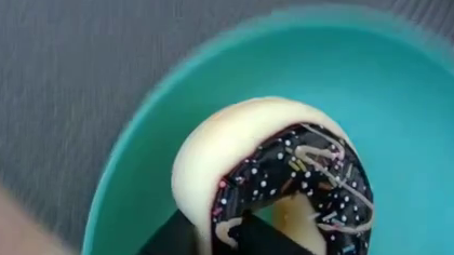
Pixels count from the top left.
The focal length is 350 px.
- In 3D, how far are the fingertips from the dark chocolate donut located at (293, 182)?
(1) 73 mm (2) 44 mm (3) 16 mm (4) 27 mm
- (4) 27 mm
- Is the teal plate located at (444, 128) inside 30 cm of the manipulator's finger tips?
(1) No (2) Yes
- (2) Yes
